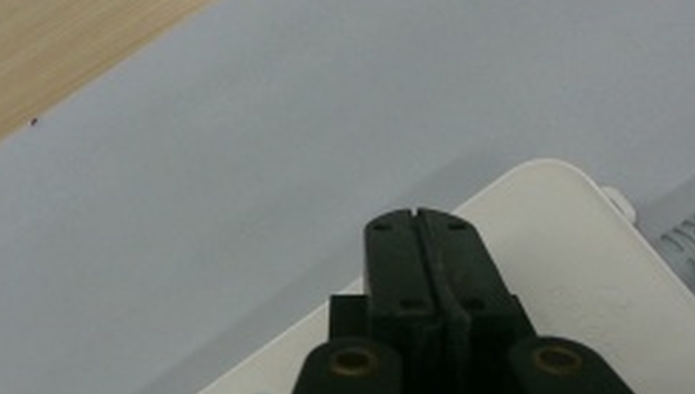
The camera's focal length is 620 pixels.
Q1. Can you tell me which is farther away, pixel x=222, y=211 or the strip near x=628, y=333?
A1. pixel x=222, y=211

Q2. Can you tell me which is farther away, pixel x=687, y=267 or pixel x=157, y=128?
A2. pixel x=157, y=128

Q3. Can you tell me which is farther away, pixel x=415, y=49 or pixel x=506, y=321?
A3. pixel x=415, y=49

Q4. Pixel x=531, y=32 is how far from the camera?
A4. approximately 17.7 cm

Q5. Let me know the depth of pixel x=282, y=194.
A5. approximately 18.1 cm

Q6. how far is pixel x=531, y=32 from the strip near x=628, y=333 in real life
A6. approximately 9.4 cm

